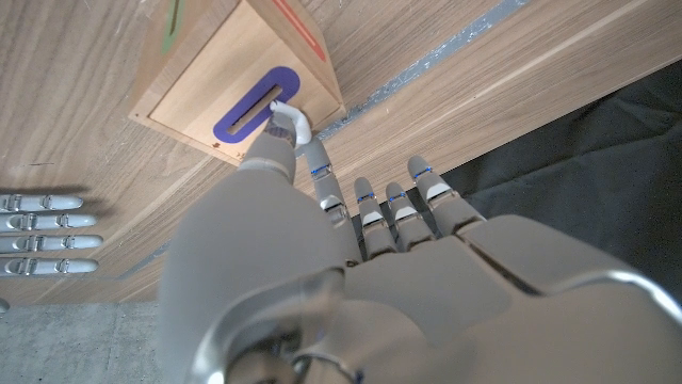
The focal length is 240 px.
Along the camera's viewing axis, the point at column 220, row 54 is 0.11 m out.
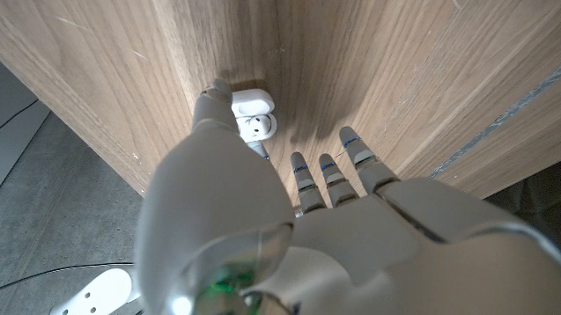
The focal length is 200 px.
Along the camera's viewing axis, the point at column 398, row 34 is 0.15 m out.
